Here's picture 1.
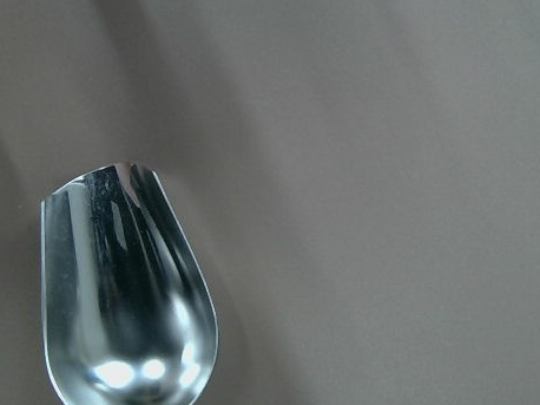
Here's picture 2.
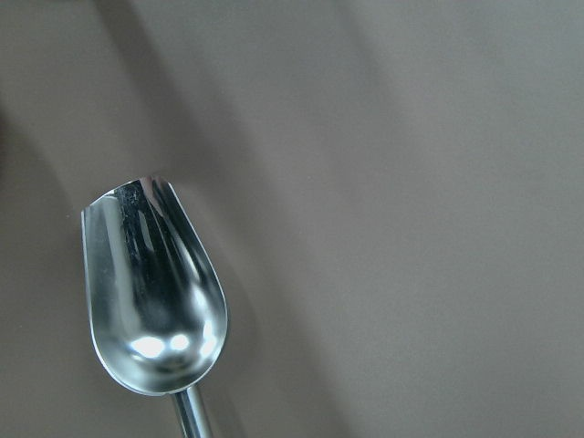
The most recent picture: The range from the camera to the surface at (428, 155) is 0.29 m.
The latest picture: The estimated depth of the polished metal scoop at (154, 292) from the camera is 0.29 m.
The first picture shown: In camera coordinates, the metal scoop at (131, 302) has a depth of 0.31 m.
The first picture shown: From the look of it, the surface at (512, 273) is 0.31 m from the camera.
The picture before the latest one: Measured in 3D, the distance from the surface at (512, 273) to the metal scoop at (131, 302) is 0.22 m.
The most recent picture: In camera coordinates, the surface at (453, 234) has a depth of 0.29 m.
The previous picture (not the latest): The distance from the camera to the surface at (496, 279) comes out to 0.31 m.
